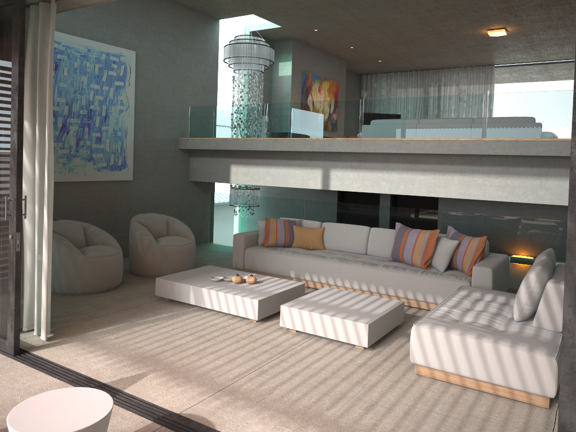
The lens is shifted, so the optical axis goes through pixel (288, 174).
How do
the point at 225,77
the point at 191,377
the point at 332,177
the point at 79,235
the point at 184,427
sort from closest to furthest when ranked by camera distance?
the point at 184,427, the point at 191,377, the point at 79,235, the point at 332,177, the point at 225,77

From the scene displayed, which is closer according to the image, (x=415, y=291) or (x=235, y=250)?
(x=415, y=291)

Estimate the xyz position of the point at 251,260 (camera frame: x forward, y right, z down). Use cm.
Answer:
(680, -50, 118)

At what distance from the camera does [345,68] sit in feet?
42.9

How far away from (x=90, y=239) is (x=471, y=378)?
475 cm

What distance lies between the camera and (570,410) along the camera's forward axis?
6.54 ft

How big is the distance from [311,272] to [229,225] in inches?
128

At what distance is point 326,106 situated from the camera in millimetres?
7436

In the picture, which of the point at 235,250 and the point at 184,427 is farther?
the point at 235,250

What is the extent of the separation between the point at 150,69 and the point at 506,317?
647cm

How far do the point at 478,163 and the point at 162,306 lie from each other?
422 cm

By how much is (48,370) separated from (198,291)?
1786 mm

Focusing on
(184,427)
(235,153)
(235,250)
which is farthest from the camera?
(235,153)

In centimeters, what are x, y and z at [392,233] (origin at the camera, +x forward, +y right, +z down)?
(655, 138, 78)

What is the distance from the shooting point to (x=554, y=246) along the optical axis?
6.34 m

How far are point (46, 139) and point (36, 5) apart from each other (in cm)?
123

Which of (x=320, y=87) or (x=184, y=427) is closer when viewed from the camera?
(x=184, y=427)

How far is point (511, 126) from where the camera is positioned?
19.9 ft

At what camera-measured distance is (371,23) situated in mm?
9506

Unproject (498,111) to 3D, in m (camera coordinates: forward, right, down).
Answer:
(6.14, 2.60, -0.77)

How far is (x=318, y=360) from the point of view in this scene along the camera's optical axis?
4.05m

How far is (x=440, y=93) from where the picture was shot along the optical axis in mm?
13805

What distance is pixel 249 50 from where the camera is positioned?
398 inches
